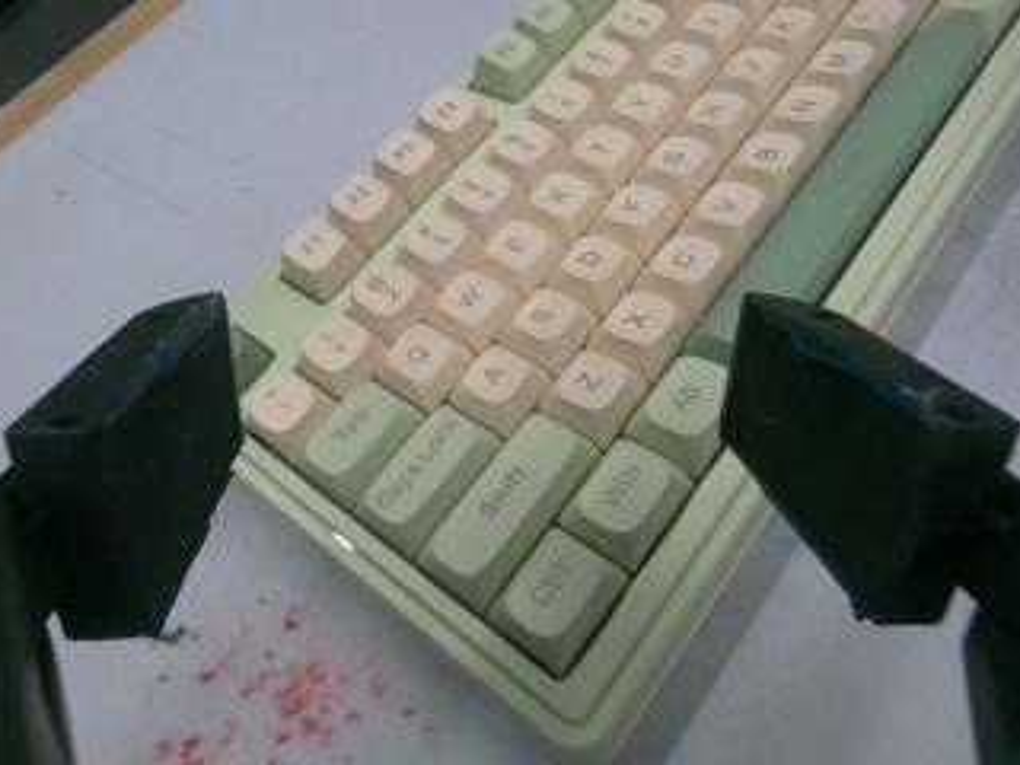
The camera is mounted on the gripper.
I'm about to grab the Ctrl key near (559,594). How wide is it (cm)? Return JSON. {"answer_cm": 1.6}
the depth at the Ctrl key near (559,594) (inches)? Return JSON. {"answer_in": 5.0}
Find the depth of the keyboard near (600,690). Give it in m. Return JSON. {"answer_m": 0.123}
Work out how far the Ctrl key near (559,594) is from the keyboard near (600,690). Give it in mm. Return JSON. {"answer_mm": 18}
